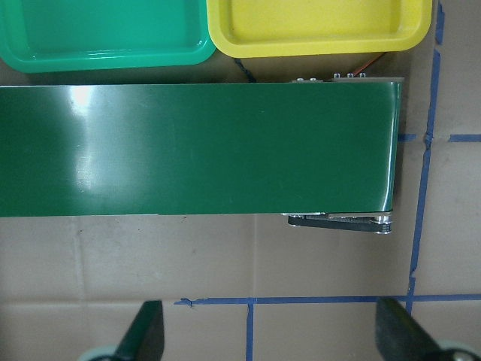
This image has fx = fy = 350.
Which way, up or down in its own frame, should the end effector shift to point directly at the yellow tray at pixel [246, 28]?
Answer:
up
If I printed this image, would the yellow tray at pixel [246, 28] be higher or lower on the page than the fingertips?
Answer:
higher
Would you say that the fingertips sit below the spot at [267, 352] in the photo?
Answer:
no
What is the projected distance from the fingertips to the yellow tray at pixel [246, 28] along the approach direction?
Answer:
roughly 11.4 in
